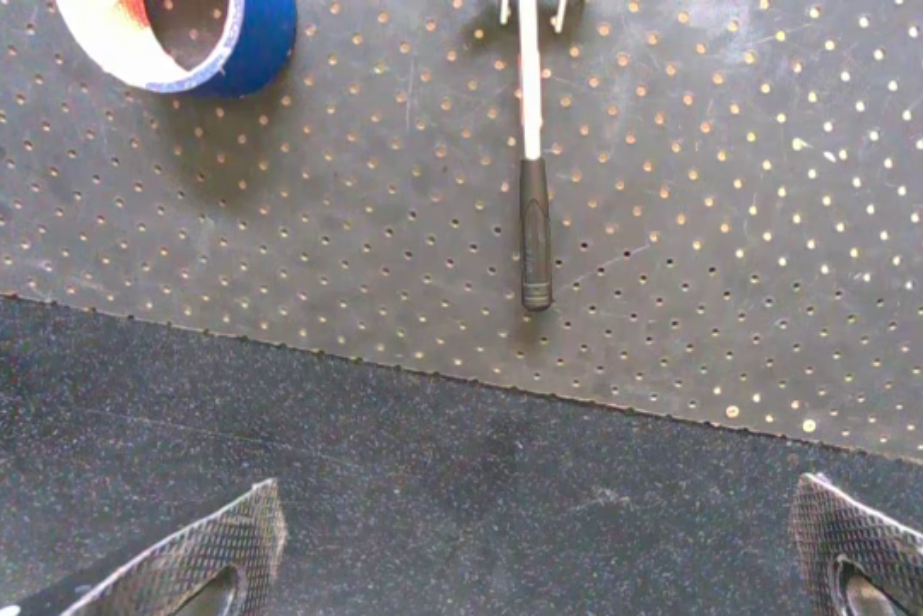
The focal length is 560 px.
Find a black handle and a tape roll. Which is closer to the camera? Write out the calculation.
Black handle: pixel (532, 168), depth ≈ 30.3 cm
Tape roll: pixel (243, 62), depth ≈ 26.7 cm
Compare the depths: 26.7 < 30.3
Closer to the camera: tape roll
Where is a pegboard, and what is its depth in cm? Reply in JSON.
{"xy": [817, 153], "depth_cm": 29.5}
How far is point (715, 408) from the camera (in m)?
0.35
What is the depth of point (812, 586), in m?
0.09
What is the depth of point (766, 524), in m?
0.29
